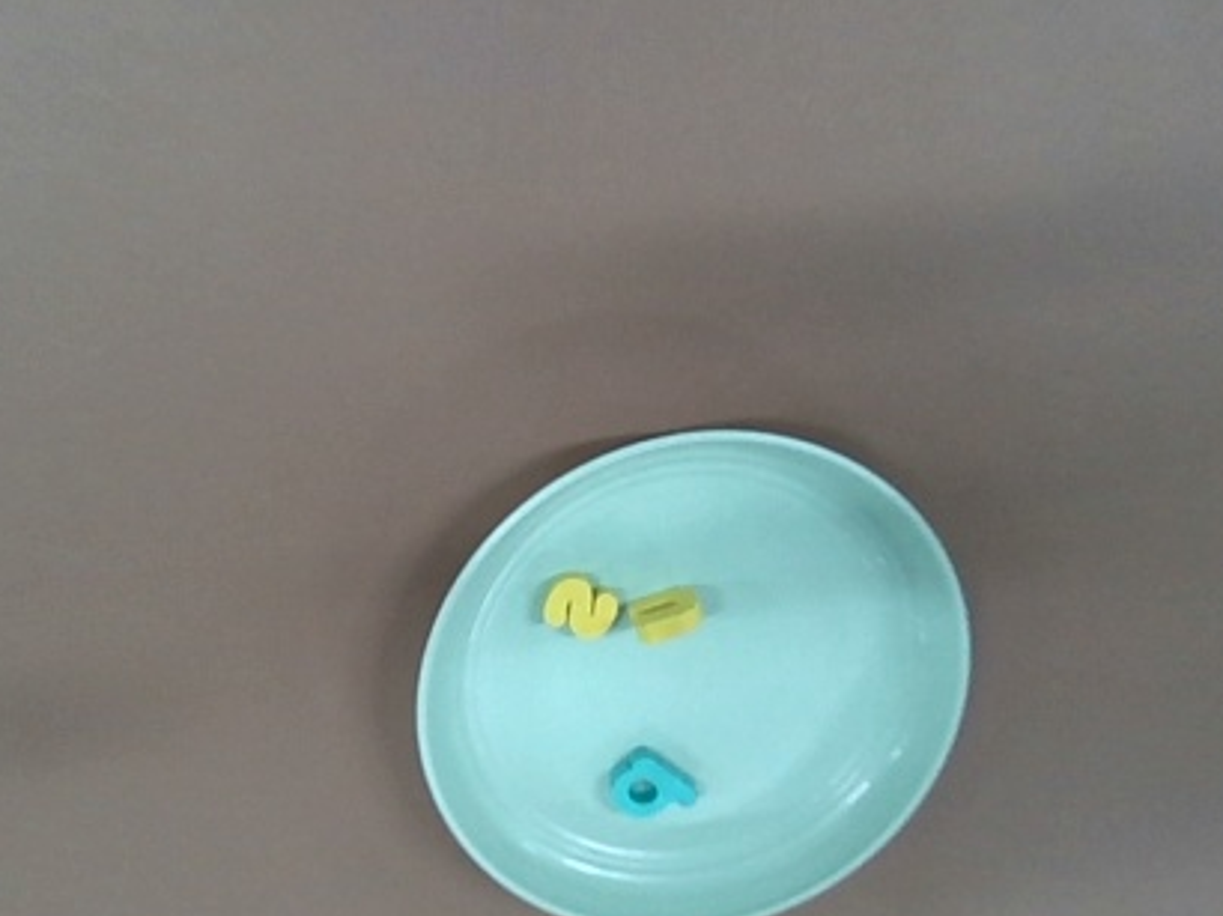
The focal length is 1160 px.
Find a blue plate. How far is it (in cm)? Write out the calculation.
Location: (788, 726)
Edge pixels: (422, 681), (967, 681)
Size in pixels = 967 − 422 = 545 px
Actual size ≈ 19.7 cm
Distance = focal length × actual size / size in pixels = 1160 × 19.7 / 545 = 41.9 cm
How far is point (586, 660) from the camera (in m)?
0.418
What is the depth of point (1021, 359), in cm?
40.2
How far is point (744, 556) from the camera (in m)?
0.410
